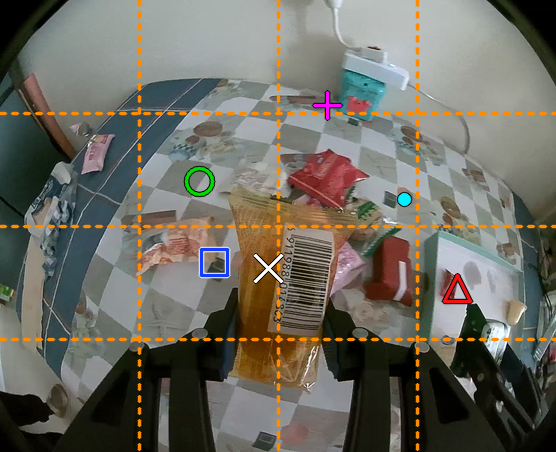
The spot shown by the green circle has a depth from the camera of 0.265 metres.
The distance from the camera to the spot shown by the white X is 0.091 metres.
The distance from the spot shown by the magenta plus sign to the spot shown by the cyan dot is 0.232 metres.
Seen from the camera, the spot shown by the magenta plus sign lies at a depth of 0.345 metres.
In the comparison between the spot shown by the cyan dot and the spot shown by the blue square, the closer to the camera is the spot shown by the blue square.
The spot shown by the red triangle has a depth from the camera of 0.213 metres.
